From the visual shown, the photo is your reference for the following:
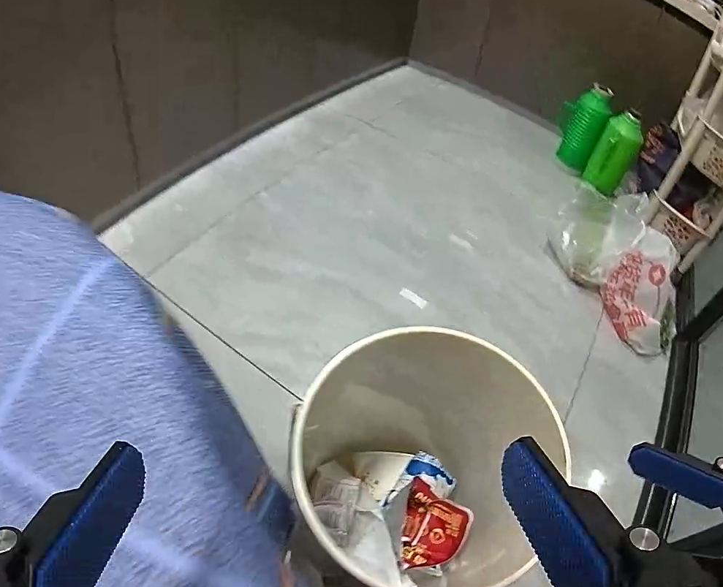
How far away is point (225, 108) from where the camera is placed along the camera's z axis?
1093 millimetres

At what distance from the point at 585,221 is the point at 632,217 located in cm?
14.1

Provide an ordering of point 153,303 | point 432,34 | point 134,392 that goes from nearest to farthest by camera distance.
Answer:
point 134,392
point 153,303
point 432,34

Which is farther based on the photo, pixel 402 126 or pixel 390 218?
pixel 402 126

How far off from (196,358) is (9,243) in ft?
0.46

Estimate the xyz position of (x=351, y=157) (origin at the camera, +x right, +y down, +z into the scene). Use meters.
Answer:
(-0.024, -0.397, 1.273)

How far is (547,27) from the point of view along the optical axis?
1.37 metres

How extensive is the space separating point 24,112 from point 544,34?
5.430 feet

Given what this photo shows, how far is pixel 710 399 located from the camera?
2.632 ft

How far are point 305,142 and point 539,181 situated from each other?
0.76 metres

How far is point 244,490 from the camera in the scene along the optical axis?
0.16m

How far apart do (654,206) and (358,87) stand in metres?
1.12

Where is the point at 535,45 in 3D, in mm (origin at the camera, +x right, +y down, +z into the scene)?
(679, -955, 1448)

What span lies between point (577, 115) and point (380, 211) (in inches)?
32.09

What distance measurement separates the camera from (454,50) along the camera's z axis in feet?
5.42

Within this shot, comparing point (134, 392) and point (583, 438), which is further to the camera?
point (583, 438)

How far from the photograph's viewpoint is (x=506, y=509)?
335 millimetres

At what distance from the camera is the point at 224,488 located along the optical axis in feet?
0.50

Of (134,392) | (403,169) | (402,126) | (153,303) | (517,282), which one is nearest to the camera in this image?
(134,392)

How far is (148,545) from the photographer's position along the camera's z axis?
0.411ft

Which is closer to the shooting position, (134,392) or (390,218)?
(134,392)

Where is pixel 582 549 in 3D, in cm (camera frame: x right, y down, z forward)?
(4.2, 4.6, 6.5)

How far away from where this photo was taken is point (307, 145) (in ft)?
4.20
